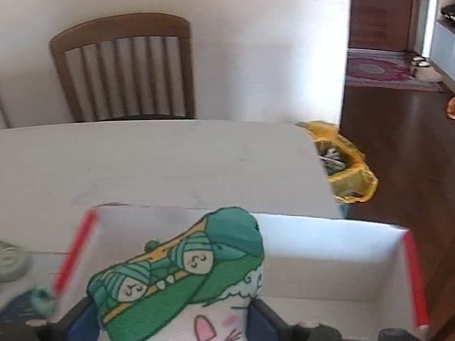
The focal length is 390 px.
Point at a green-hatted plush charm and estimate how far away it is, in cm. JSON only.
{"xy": [184, 304], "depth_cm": 12.9}
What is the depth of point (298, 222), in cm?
30.9
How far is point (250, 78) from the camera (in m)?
1.267
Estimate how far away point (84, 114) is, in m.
1.311
